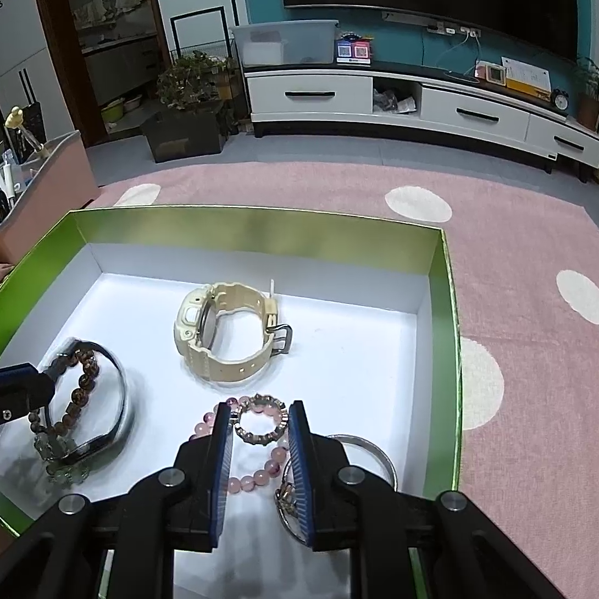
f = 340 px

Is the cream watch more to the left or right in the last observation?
Left
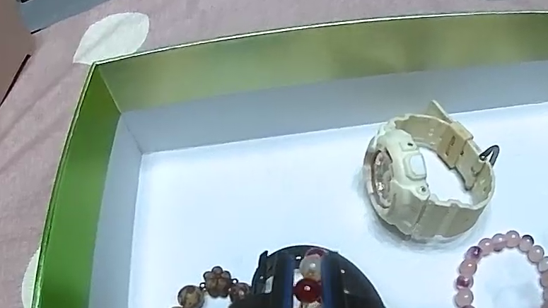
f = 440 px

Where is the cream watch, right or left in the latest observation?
Right
